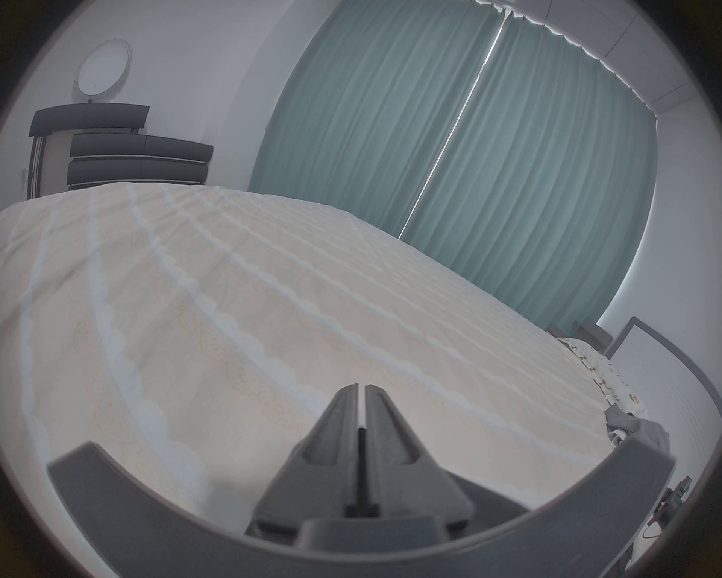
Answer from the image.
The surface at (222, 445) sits 7cm from the camera.
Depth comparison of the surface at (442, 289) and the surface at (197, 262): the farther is the surface at (442, 289).
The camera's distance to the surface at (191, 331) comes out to 11cm.
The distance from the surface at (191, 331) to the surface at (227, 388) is 5cm.
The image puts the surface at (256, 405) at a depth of 9cm.
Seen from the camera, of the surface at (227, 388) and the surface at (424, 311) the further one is the surface at (424, 311).
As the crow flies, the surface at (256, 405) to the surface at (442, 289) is 48cm.
